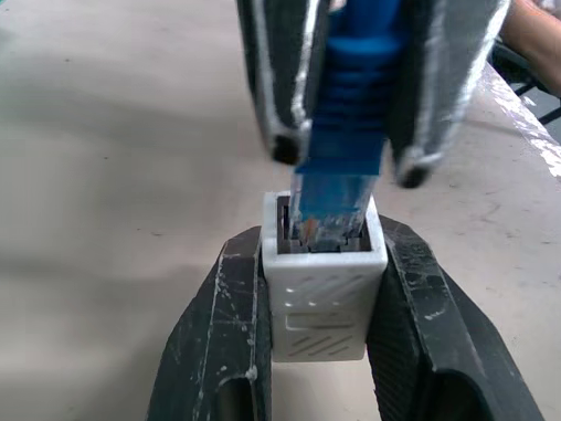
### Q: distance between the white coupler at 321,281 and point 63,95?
12.4 cm

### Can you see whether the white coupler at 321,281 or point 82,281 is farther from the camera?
Point 82,281

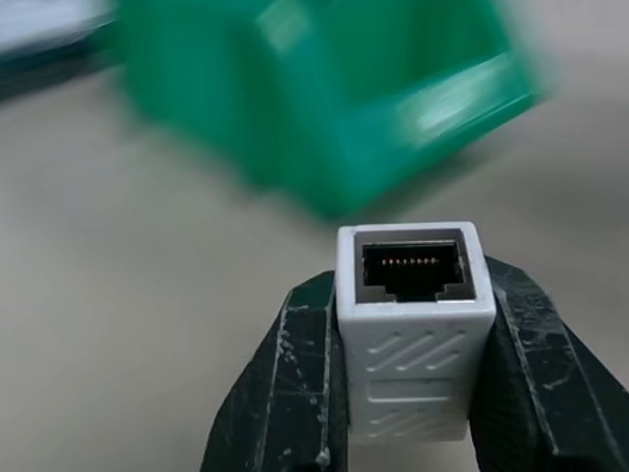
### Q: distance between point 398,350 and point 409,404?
1.2 cm

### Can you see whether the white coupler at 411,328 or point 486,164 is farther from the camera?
Point 486,164

